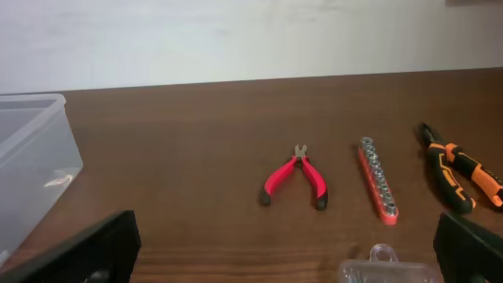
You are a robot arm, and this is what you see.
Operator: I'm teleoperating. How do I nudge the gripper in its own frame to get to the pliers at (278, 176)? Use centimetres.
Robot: left by 0.7; down by 14.0; forward by 21.8
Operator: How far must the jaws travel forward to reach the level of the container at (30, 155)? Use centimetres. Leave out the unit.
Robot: 17.9
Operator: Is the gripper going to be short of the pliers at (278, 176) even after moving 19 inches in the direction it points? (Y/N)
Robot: N
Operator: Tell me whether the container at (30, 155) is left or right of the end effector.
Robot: left
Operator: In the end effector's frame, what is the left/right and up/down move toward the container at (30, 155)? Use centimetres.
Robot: left by 24.6; down by 9.0
